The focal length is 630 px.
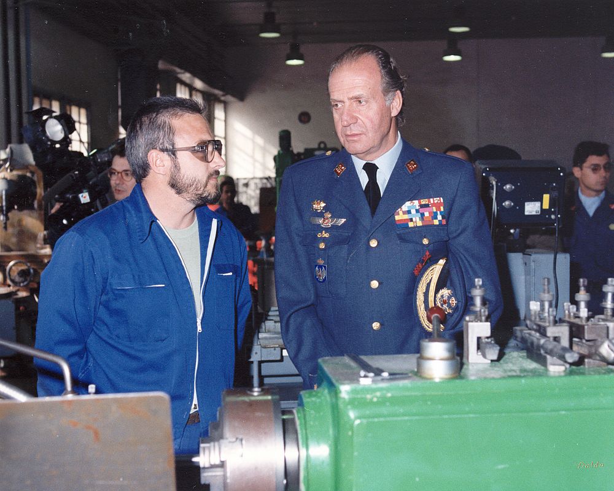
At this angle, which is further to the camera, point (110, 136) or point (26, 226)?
point (110, 136)

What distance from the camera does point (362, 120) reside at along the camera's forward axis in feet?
4.75

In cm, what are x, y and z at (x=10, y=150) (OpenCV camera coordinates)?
(-194, -62, 409)

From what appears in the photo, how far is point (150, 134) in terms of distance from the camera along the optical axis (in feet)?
5.56

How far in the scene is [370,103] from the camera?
4.75ft

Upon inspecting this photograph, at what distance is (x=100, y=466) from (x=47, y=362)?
0.94 meters

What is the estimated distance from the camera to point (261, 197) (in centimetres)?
806

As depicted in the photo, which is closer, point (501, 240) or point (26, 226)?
point (501, 240)

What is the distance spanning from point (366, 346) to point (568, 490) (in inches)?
27.4

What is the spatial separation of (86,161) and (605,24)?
9493 mm

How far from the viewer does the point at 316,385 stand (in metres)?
1.32

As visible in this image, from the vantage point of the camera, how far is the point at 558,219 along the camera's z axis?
9.38 feet

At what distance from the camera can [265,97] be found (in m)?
11.0

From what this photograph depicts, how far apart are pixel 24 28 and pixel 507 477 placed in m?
6.37

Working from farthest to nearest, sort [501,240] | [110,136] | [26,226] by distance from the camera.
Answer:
[110,136], [26,226], [501,240]

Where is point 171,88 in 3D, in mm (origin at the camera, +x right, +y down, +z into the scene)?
(-2069, -2398, 9555)

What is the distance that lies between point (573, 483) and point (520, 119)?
35.4 feet

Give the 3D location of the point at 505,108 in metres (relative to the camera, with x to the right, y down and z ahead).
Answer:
(3.40, -2.34, 10.72)

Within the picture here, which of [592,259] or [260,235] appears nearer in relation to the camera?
[592,259]

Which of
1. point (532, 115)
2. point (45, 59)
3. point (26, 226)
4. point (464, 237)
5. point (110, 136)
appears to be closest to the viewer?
point (464, 237)

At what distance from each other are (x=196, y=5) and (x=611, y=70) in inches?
286

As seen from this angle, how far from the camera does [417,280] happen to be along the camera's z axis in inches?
58.1

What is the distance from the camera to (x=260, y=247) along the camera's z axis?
4.58 metres
